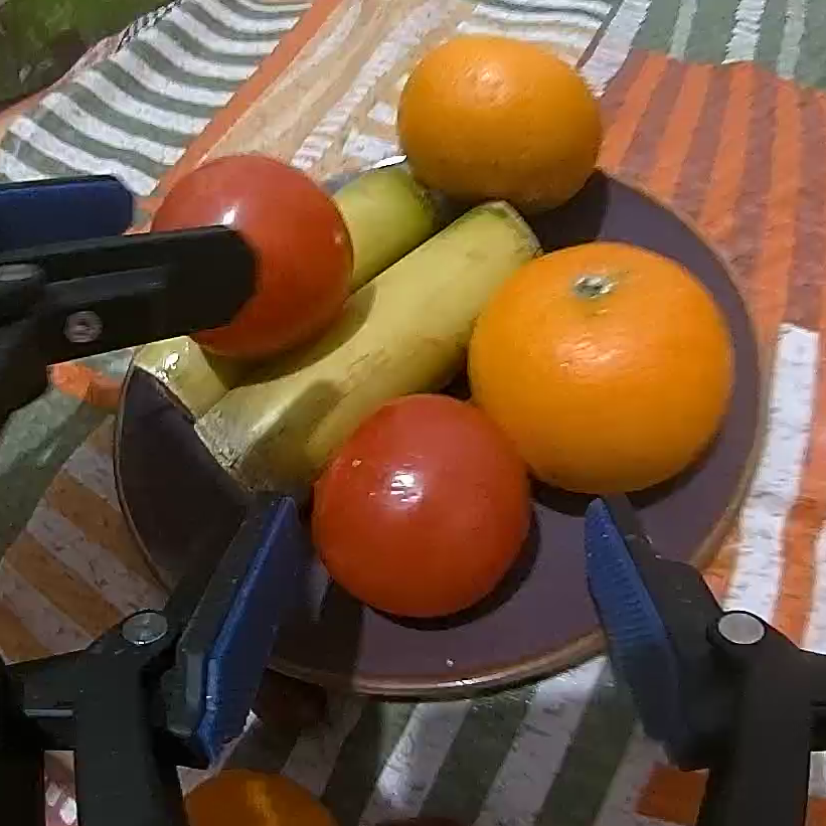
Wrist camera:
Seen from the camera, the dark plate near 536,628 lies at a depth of 12.3 centimeters.
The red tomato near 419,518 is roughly 4.2 centimeters across.
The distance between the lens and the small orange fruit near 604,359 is 12.7 centimeters.
